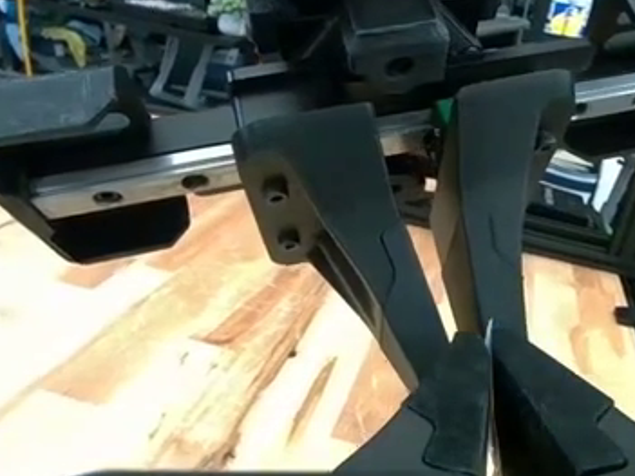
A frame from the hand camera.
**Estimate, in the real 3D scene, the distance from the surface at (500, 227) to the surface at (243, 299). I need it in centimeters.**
39.1 centimeters

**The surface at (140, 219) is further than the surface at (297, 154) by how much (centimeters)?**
4.1 centimeters

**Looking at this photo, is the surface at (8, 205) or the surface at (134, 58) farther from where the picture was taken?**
The surface at (134, 58)

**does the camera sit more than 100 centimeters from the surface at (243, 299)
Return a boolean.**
False

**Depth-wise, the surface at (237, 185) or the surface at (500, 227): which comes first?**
The surface at (500, 227)

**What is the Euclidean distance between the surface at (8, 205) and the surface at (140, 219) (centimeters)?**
3.2 centimeters

